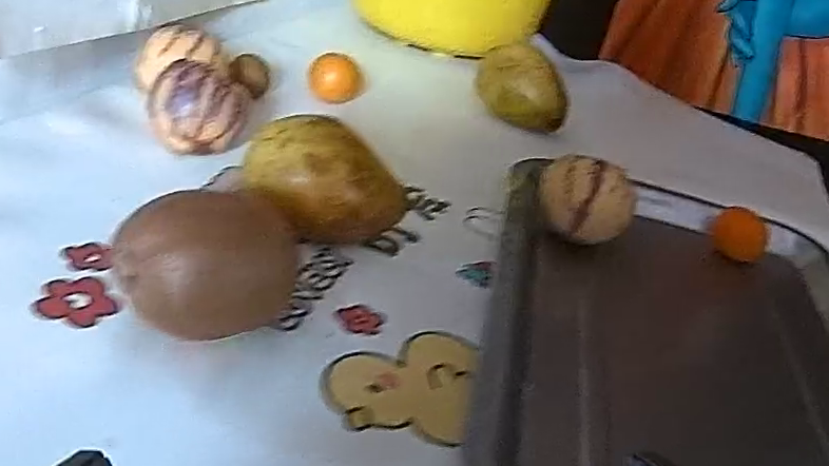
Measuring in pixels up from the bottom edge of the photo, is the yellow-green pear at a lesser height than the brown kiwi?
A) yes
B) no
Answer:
B)
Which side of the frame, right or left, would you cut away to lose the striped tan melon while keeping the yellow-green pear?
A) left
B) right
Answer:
B)
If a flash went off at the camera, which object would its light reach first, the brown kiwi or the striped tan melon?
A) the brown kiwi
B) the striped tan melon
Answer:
A)
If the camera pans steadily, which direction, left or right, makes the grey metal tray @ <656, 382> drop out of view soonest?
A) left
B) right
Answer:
A)
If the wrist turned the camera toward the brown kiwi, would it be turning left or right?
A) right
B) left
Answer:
B)
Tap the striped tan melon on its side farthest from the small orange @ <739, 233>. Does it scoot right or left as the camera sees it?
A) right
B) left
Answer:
A)
